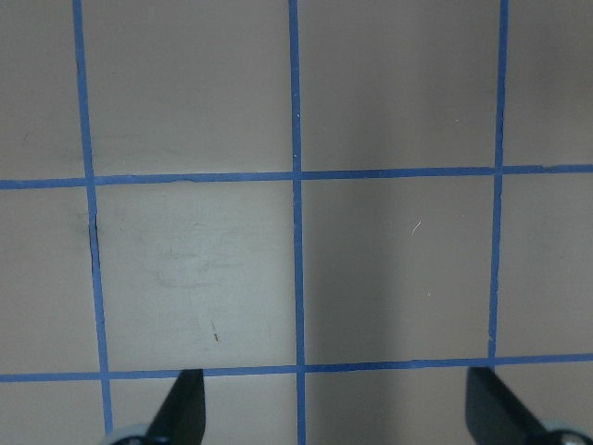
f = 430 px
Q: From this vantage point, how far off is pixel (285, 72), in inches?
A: 19.4 in
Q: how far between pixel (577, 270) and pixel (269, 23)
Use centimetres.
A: 47.6 cm
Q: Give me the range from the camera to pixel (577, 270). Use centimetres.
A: 52.9 cm
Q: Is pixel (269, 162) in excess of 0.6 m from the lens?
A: no
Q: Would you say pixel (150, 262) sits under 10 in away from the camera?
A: no
